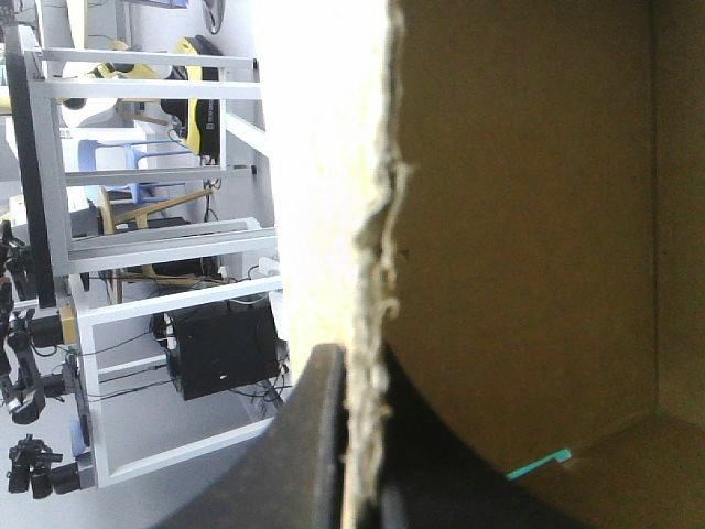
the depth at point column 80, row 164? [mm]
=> about 4669 millimetres
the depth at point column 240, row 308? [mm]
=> about 2805 millimetres
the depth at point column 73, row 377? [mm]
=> about 2477 millimetres
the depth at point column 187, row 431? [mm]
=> about 3412 millimetres
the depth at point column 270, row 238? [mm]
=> about 2614 millimetres
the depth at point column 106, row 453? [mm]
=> about 2435 millimetres
